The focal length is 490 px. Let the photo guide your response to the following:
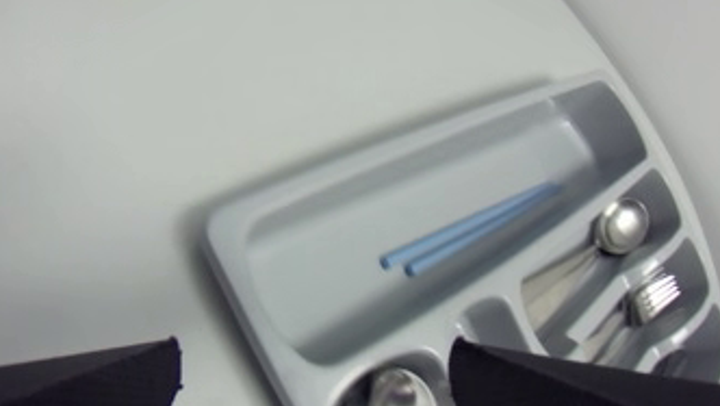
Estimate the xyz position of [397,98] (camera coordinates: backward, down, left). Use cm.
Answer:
(-32.6, -7.0, -2.6)

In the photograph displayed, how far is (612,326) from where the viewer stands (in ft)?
1.116

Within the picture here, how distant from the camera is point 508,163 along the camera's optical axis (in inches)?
13.88

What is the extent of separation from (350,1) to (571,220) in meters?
0.221

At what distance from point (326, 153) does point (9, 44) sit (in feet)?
0.650

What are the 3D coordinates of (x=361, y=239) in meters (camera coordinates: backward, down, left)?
(-0.268, 0.020, -0.001)

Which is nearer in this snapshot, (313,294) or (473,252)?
(313,294)

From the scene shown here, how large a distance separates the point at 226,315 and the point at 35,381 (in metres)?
0.164

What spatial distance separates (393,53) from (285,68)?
0.296 ft

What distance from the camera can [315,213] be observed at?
24.8cm

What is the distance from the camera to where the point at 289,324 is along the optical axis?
230 mm

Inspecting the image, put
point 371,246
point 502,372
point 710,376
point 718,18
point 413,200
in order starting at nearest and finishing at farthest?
point 502,372
point 371,246
point 413,200
point 710,376
point 718,18

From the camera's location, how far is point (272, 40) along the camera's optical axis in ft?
0.982

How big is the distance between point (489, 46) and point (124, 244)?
1.104ft

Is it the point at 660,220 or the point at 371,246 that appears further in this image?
the point at 660,220

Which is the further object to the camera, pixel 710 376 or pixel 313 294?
pixel 710 376

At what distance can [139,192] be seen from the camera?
22.2 cm

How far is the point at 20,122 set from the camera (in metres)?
0.205

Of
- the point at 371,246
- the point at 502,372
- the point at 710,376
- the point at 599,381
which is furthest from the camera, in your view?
the point at 710,376

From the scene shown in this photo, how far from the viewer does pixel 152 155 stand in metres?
0.233

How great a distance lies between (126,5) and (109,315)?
18.8 centimetres

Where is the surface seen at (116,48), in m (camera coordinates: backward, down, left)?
(-0.247, -0.090, 0.137)

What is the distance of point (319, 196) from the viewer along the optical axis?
23.1 cm
